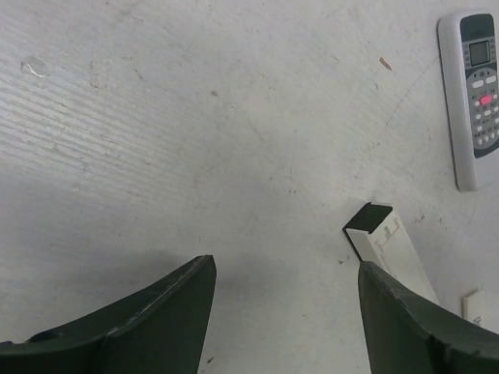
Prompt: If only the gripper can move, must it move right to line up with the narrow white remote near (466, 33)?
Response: Yes

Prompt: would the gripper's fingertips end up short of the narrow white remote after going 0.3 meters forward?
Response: No

